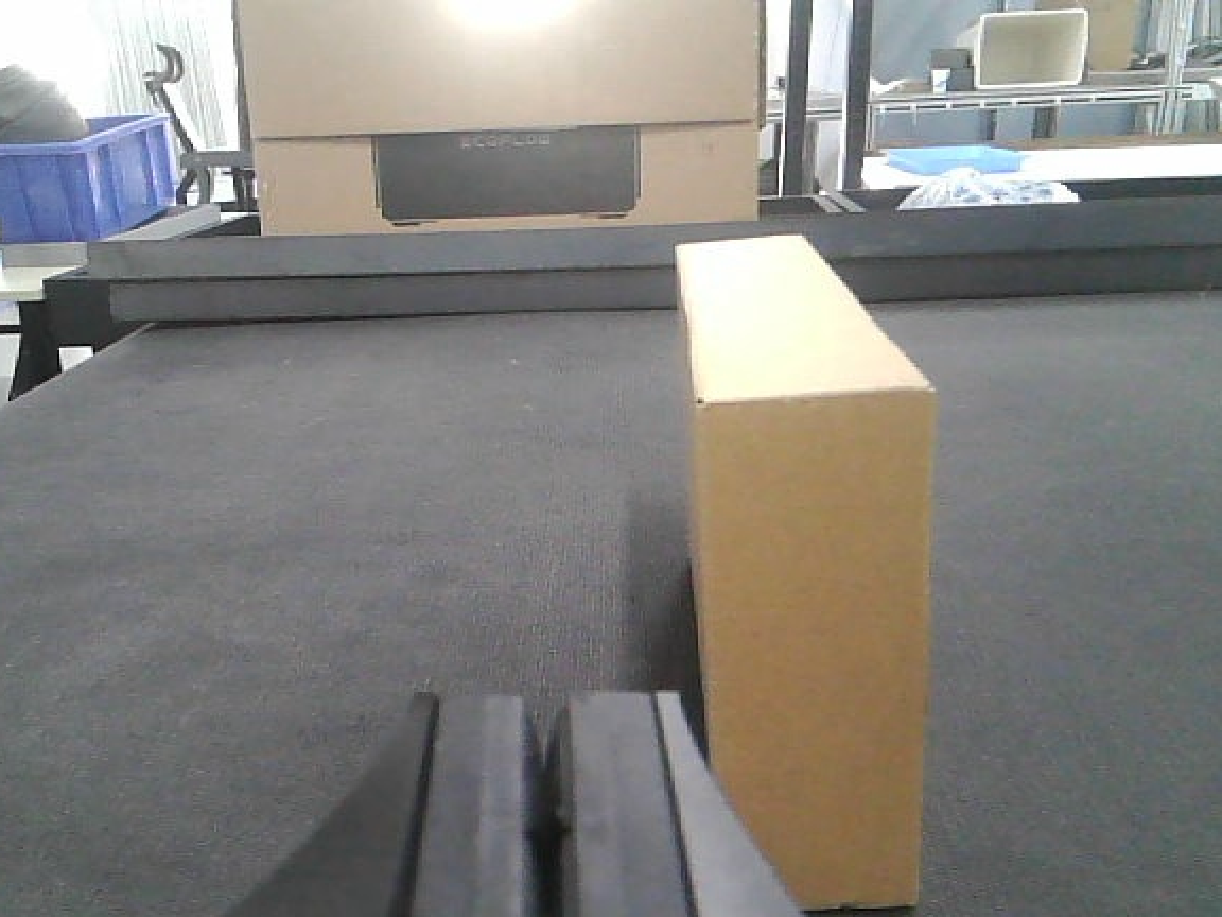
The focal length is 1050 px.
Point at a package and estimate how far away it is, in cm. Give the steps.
Pixel: (811, 412)
Edge pixels: (695, 578), (928, 567)
Span in the image = √((928 − 695)² + (578 − 567)²) = 233 px
Real span ≈ 5.4 cm
Depth = focal length × real span ÷ span in the image = 1050 × 5.4 ÷ 233 = 24.3 cm
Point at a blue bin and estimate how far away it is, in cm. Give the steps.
Pixel: (98, 185)
Edge pixels: (30, 144), (42, 241)
Span in the image = √((42 − 30)² + (241 − 144)²) = 98 px
Real span ≈ 14.1 cm
Depth = focal length × real span ÷ span in the image = 1050 × 14.1 ÷ 98 = 151.1 cm
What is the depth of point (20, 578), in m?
0.52
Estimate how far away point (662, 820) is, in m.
0.09
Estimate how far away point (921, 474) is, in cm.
23.7
